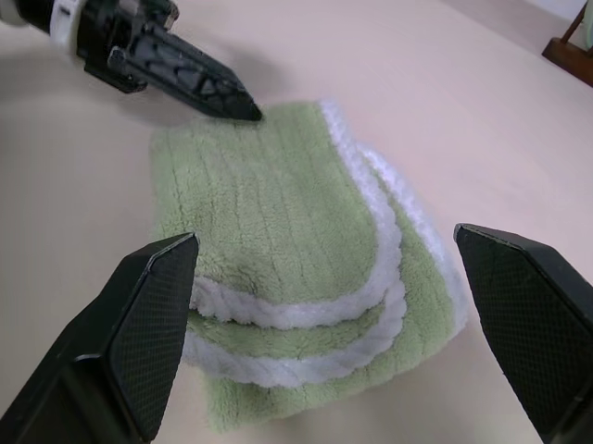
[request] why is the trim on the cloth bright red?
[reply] it's not red, the trim is white.
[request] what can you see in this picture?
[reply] there's a folded cloth, some black gripper fingers, another black gripper reaching in from the top left, and a bit of something brown in the top right corner.
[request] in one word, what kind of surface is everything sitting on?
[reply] table
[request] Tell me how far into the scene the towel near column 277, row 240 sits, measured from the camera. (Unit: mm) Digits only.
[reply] 152
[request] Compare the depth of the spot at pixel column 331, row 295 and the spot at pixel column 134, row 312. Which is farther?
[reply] spot at pixel column 331, row 295
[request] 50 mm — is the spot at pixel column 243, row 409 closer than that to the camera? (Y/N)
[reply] N
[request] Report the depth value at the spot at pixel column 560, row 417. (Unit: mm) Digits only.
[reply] 63
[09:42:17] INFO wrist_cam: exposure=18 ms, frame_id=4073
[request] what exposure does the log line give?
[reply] the exposure is 18 ms.
